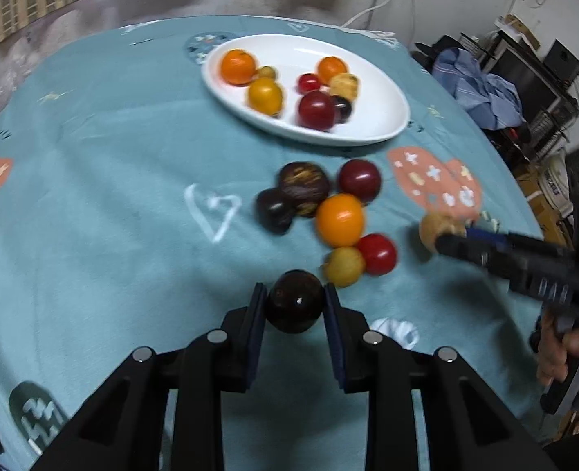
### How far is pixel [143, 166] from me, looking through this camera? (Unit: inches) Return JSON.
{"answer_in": 7.2}

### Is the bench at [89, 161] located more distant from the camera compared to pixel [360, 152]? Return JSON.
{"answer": false}

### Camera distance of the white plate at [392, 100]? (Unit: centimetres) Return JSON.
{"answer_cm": 28.0}

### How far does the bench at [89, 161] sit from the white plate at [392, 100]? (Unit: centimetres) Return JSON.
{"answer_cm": 35.9}

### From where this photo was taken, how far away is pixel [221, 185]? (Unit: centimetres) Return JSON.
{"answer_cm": 19.3}

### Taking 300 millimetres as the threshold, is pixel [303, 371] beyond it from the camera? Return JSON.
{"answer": false}

